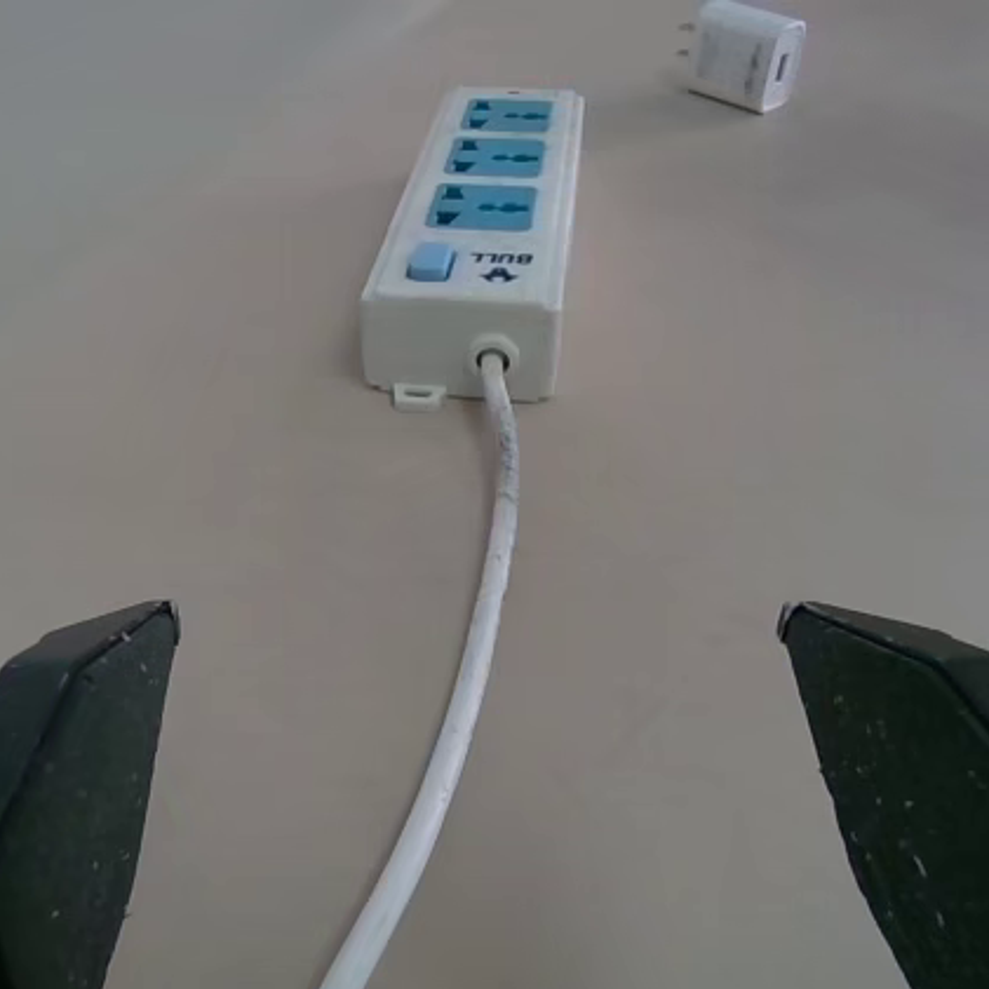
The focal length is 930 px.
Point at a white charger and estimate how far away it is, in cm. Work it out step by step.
Location: (745, 48)
Edges: (694, 42), (797, 71)
Size in the image = sqrt((797 - 694)^2 + (71 - 42)^2) = 107 px
Physical size ≈ 4.8 cm
Distance from the camera = focal length * physical size / size in the image = 930 * 4.8 / 107 = 41.7 cm
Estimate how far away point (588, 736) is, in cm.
17.7
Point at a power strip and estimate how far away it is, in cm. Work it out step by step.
Location: (468, 276)
Edges: (387, 239), (567, 258)
Size in the image = sqrt((567 - 387)^2 + (258 - 239)^2) = 181 px
Physical size ≈ 5.2 cm
Distance from the camera = focal length * physical size / size in the image = 930 * 5.2 / 181 = 26.7 cm
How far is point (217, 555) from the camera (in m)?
0.220
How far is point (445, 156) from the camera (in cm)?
30.9
